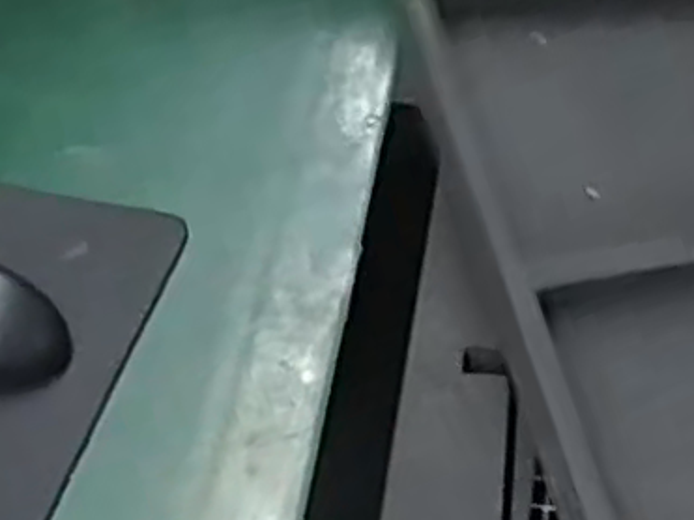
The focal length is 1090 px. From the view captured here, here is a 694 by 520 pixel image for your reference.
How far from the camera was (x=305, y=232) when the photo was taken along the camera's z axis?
56.3 cm

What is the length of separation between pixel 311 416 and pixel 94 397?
9.5 cm

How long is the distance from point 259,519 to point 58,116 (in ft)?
0.885

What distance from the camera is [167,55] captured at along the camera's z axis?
25.40 inches

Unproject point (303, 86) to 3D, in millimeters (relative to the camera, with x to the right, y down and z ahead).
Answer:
(-23, -97, 624)

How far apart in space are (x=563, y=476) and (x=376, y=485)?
13.4cm

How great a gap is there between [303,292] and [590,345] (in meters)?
0.149

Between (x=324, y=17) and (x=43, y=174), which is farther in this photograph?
(x=324, y=17)

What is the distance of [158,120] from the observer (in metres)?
0.618

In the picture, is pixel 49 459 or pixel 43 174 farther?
pixel 43 174

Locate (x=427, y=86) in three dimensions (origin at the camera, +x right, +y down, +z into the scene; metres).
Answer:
(0.045, -0.095, 0.603)

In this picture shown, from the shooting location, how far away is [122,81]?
0.635 metres

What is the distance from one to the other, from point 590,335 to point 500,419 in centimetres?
8.8

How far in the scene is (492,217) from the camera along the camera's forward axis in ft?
1.819

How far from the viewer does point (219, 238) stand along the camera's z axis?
21.98 inches

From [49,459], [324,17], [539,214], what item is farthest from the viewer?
[324,17]

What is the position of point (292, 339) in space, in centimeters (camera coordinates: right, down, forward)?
(-2.5, 3.8, 51.8)

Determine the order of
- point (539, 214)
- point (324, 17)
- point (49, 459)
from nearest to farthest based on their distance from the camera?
point (49, 459), point (539, 214), point (324, 17)

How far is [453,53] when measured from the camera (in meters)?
0.609

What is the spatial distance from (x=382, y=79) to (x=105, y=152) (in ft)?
0.511

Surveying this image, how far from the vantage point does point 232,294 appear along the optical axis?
1.751ft

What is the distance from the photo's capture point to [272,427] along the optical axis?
19.20 inches
